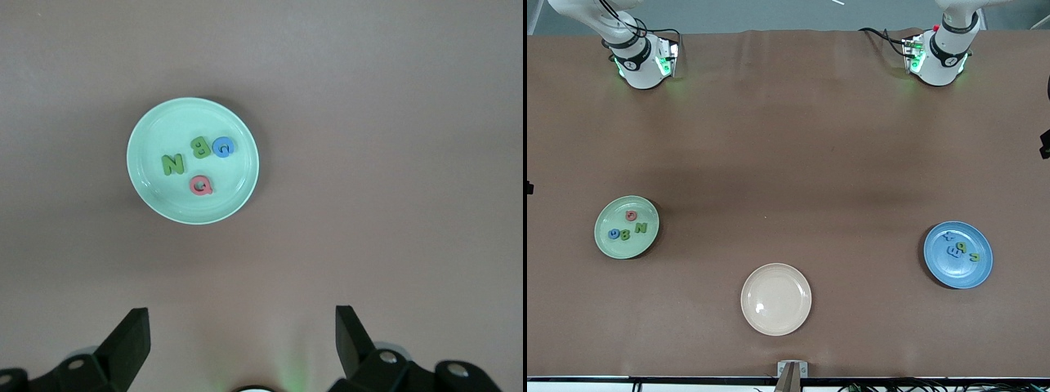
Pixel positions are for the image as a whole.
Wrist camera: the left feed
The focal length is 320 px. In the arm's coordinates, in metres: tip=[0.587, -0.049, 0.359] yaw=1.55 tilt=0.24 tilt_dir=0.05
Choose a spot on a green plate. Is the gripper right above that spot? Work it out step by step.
Green plate: at (160, 132)
Spot straight below the gripper: (249, 156)
Offset right in the picture ≈ -0.136 m
Offset up in the picture ≈ 0.040 m
Picture right, in the arm's axes = (cos(yaw), sin(yaw)) = (cos(1.55), sin(1.55)) = (0.021, 1.000)
Picture up, in the arm's axes = (-sin(yaw), cos(yaw)) = (-1.000, 0.021)
Move = offset right · picture right + offset up · picture up = -0.136 · (0.021, 1.000) + 0.040 · (-1.000, 0.021) = (-0.043, -0.135) m
Goal = tip + move = (0.587, -0.049) + (-0.043, -0.135) = (0.544, -0.184) m
Length of the move = √((-0.043)² + (-0.135)²) = 0.142 m
Lined up (within 0.02 m)? 0.142 ≥ 0.02, so no
